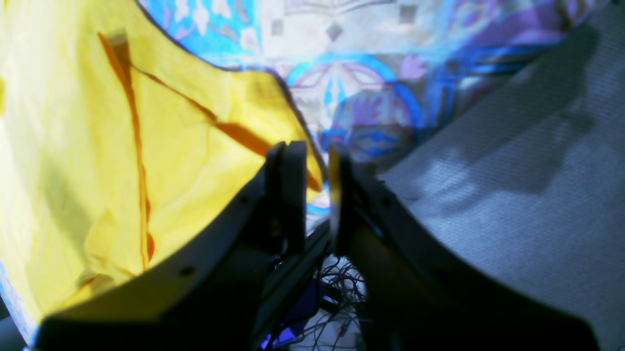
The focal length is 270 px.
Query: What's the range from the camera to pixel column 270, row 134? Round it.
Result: ~16 centimeters
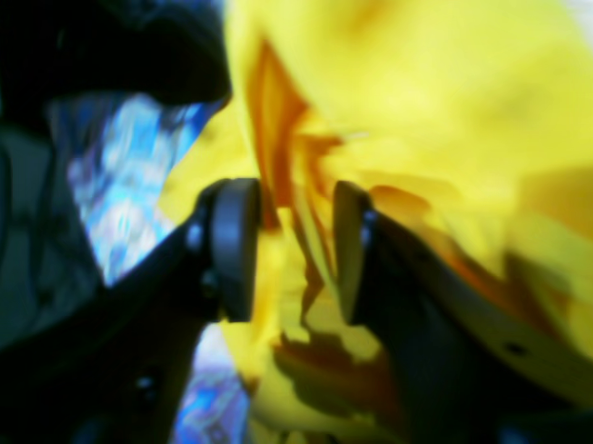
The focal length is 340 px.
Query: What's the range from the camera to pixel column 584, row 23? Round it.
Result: ~14 centimeters
